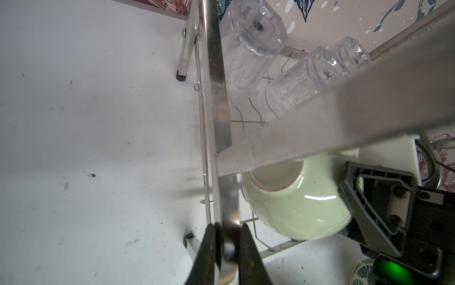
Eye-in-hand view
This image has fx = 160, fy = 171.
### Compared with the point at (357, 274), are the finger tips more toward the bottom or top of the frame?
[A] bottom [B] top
B

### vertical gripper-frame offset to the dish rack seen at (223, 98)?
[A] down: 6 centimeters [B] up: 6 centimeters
B

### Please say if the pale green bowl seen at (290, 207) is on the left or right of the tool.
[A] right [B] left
A

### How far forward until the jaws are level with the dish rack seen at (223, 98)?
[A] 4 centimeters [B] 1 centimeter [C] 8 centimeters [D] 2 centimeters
A

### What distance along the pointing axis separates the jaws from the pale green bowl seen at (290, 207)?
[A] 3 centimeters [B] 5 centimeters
A

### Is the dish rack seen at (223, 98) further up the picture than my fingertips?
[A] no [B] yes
B

